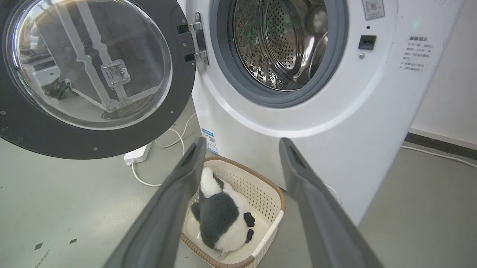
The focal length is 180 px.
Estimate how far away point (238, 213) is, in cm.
45.4
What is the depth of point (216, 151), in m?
0.78
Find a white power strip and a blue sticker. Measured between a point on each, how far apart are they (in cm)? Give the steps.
White power strip: at (136, 156), depth ≈ 84.1 cm
Blue sticker: at (211, 143), depth ≈ 77.1 cm
Difference across the image ≈ 36.2 cm
Depth difference = 84.1 - 77.1 = 7.0 cm
Distance = √(difference across the image² + depth difference²) = √(36.2² + 7.0²) = 36.9 cm
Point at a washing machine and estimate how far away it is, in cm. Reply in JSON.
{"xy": [307, 71], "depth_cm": 74.2}
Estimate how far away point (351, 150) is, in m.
0.38
